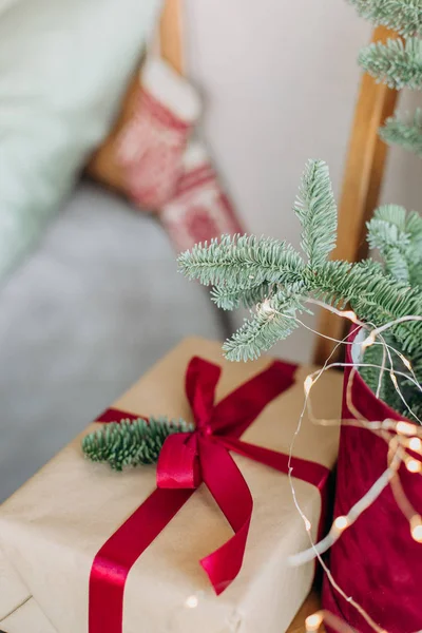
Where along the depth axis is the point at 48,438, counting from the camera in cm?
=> 103.0 centimetres
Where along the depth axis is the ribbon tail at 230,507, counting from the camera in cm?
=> 78.2 centimetres
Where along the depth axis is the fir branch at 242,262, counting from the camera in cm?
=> 73.2 centimetres
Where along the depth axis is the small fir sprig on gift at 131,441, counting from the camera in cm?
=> 84.9 centimetres
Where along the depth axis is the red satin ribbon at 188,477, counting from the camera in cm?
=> 80.3 centimetres
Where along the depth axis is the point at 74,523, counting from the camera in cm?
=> 78.7 centimetres
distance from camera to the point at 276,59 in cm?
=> 106.9 centimetres
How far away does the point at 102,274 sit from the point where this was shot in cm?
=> 110.9 centimetres
